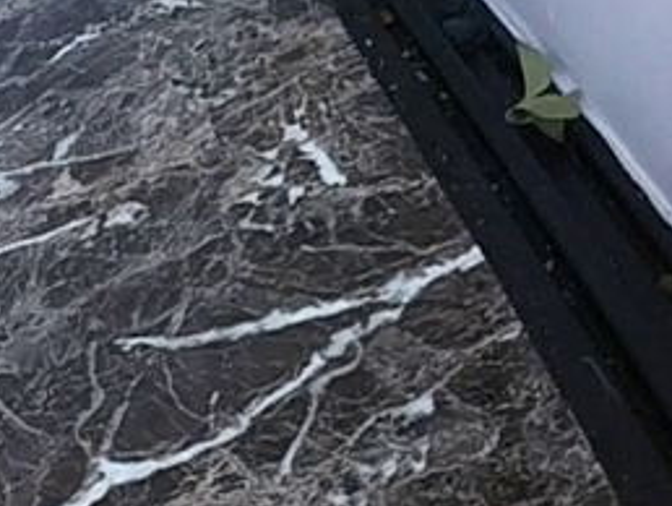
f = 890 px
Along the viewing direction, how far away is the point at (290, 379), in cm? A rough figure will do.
26cm from the camera.
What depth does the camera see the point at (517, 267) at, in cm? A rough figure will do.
I'd estimate 26cm.
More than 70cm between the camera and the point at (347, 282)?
no
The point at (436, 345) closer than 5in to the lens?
no
